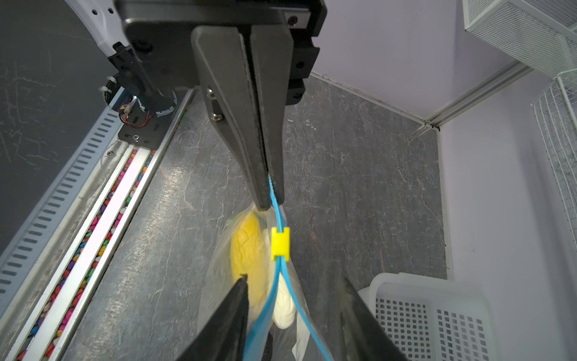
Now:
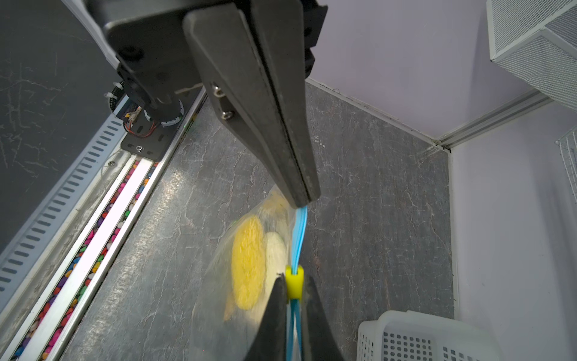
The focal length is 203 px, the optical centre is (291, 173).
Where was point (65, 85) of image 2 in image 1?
[59, 81]
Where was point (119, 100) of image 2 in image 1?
[114, 93]
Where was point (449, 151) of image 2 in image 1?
[438, 129]
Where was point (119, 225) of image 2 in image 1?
[121, 211]
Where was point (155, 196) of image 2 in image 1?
[154, 182]
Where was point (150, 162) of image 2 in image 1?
[147, 151]
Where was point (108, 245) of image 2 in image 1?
[112, 230]
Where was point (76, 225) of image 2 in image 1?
[81, 212]
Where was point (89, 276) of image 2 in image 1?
[96, 259]
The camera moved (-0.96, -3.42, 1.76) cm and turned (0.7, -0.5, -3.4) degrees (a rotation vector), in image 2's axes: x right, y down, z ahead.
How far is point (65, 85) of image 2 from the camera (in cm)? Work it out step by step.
In image 1: (59, 81)
Lens distortion: small, but non-square pixels can throw off triangulation
Estimated depth ≈ 38.5 cm
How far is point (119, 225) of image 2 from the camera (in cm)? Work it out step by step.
In image 1: (121, 211)
Lens distortion: small
With the camera's turn undone = (121, 211) rotated by (-0.7, 0.5, 3.4) degrees = (122, 203)
Shift in y = 203 − 225 = -22 px
Pixels from centre = 203 − 173 = 30 px
Depth = (focal length × move down − pixels from centre × move ahead) ÷ shift = (203 × (-3.42) − 30 × 1.76) ÷ (-22) = (-694.26 − 52.8) ÷ (-22) = -747.06 ÷ (-22) = 34.0 cm
